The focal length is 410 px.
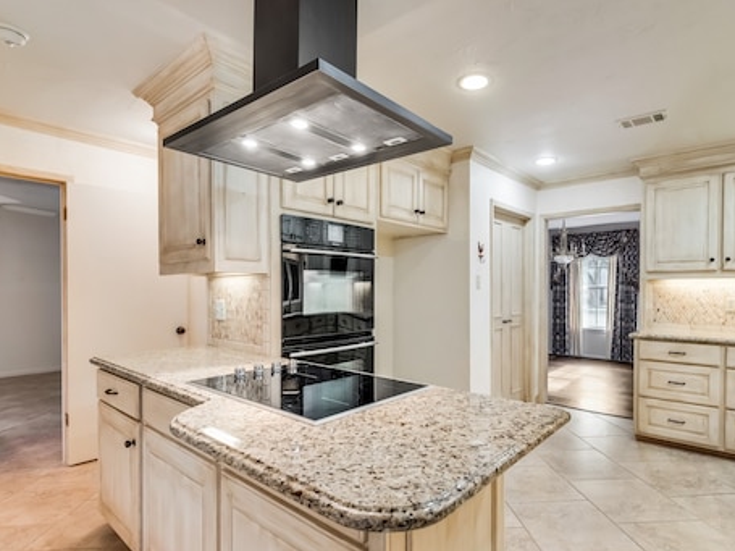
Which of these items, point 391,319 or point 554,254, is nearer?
point 391,319

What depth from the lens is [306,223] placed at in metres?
2.50

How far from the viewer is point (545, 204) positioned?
450 centimetres

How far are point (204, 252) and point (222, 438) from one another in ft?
4.27

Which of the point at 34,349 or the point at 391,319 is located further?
the point at 34,349

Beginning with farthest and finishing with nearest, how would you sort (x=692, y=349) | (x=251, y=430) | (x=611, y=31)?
1. (x=692, y=349)
2. (x=611, y=31)
3. (x=251, y=430)

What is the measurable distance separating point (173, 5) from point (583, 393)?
5.43m

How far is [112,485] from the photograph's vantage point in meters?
2.04

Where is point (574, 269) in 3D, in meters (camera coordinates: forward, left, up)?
(7.72, -3.96, 0.10)

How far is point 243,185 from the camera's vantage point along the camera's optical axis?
225cm

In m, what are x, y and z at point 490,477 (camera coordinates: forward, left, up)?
(0.83, -0.26, -0.42)

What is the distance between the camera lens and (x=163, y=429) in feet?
5.37

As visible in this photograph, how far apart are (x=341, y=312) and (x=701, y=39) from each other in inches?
91.0

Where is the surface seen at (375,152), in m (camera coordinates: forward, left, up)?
(1.67, -0.04, 0.48)

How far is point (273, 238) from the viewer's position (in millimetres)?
2364

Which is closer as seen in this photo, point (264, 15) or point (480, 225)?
point (264, 15)

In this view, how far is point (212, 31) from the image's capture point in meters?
1.94

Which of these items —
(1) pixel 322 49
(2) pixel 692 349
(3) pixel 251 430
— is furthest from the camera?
(2) pixel 692 349

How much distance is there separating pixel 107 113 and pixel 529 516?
12.0 feet

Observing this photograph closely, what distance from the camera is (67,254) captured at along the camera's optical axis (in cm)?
318

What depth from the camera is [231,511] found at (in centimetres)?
122

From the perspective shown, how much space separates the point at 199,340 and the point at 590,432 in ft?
11.8

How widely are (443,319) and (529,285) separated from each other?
4.63 feet
